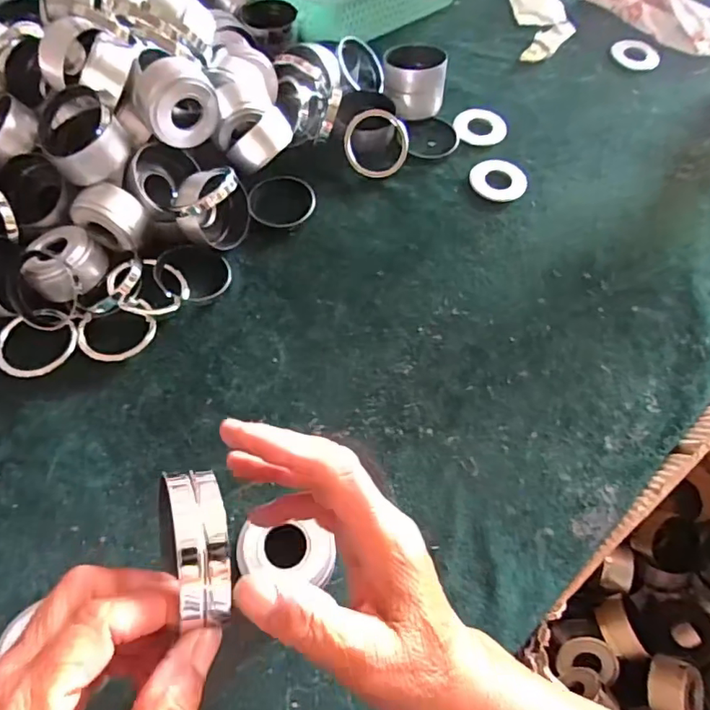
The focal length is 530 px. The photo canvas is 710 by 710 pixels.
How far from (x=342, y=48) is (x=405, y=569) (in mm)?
575

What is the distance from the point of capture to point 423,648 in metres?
0.204

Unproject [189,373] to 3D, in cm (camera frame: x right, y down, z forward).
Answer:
(-14.3, 1.6, 45.3)

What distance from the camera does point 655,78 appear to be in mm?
654

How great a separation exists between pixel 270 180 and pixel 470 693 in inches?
19.09

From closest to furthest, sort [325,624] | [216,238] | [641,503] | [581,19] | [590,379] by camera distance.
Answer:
1. [325,624]
2. [641,503]
3. [590,379]
4. [216,238]
5. [581,19]

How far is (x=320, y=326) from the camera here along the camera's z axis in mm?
483

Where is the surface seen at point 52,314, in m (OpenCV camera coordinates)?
(-0.272, -0.037, 0.472)

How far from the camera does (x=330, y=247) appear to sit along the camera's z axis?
52.8 centimetres

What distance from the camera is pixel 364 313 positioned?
1.616 feet

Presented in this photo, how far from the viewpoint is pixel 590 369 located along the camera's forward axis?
47.0 cm

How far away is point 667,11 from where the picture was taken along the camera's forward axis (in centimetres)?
68.4

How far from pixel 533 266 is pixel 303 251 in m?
0.226

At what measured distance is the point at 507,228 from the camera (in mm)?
547

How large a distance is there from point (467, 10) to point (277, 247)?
0.447 m

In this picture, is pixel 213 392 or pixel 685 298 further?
pixel 685 298

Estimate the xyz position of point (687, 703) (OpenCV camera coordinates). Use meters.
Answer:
(0.339, 0.355, 0.532)

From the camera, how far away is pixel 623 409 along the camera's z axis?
44.7 centimetres

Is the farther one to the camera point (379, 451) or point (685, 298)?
point (685, 298)

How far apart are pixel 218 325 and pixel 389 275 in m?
0.169

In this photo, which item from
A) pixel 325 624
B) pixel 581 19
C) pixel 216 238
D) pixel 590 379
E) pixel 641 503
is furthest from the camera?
pixel 581 19

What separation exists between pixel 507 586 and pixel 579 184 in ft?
1.377

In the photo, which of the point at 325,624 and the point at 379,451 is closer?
the point at 325,624
